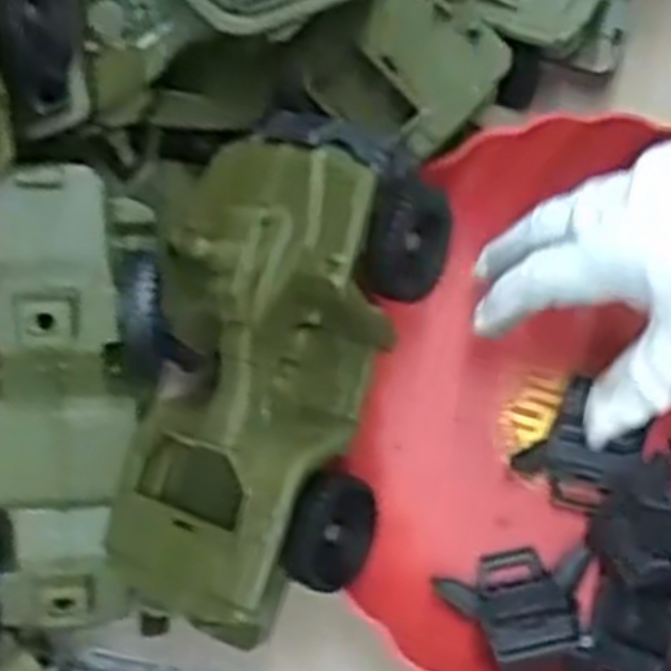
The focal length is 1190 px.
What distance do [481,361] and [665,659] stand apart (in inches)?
5.88

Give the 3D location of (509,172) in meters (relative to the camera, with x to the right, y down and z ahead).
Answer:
(0.074, -0.069, 0.506)

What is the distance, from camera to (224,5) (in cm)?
46.5

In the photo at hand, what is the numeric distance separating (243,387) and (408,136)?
0.416 ft

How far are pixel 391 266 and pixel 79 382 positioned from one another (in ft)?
0.41

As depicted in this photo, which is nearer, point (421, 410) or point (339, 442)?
point (339, 442)

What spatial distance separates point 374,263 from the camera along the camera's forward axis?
44.3 cm

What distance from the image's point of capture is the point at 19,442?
1.530ft

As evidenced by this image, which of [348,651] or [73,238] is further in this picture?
[348,651]

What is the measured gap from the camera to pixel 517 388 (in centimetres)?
52.7

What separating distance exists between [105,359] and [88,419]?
0.03 m

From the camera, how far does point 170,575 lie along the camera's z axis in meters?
0.43

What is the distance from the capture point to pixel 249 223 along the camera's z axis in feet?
1.38

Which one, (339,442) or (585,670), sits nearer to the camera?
(339,442)

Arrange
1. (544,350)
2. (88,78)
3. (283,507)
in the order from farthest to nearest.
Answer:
(544,350), (88,78), (283,507)

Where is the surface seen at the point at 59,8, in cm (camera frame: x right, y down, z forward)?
(-9.8, -11.6, 43.7)

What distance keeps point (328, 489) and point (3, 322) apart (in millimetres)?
133

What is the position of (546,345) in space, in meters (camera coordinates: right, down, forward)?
(0.094, 0.004, 0.526)

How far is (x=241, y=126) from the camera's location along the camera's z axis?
20.82 inches

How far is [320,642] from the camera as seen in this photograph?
51.3 cm

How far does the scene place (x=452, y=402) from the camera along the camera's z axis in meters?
0.52

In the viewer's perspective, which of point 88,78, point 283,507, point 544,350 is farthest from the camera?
point 544,350

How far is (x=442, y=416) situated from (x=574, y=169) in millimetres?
121
